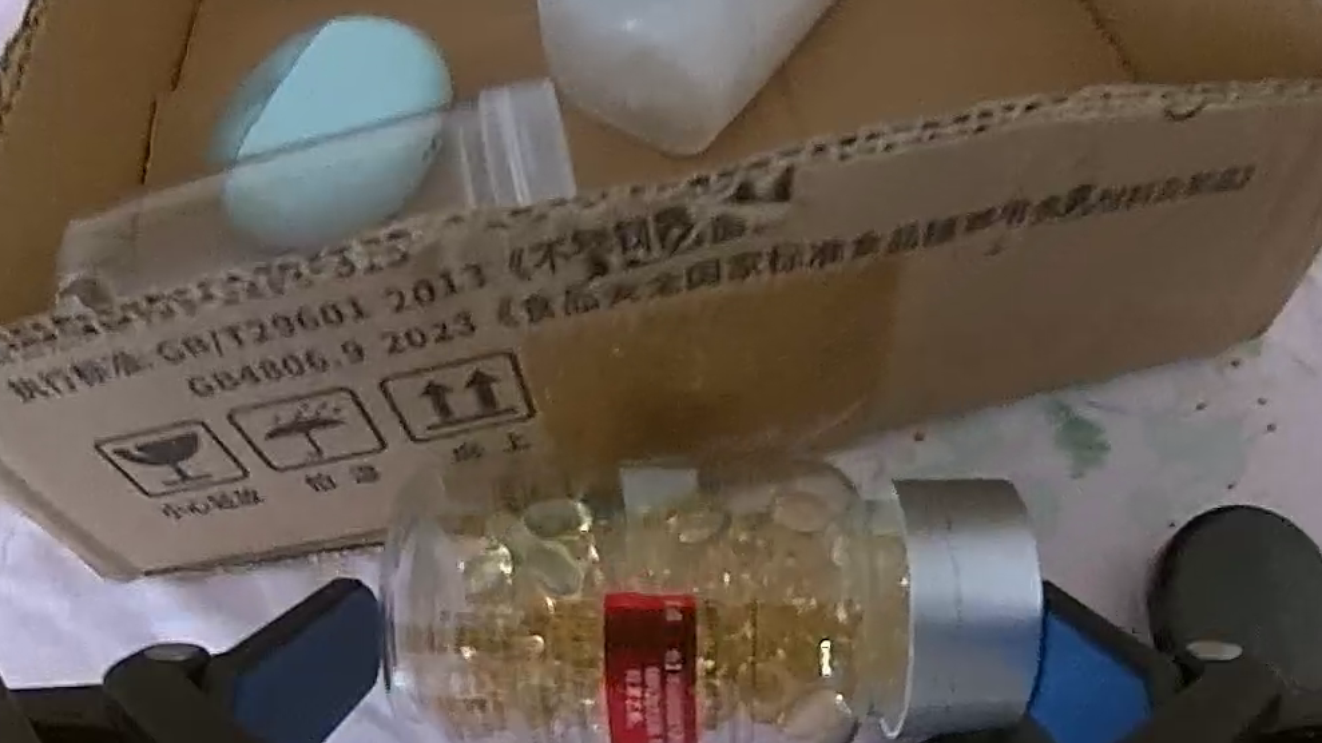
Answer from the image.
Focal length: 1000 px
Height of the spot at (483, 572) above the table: 1.6 inches.
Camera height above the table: 6.5 inches.
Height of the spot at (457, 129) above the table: 2.4 inches.
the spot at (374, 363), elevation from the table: 2.2 inches.
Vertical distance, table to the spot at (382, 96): 1.4 inches.
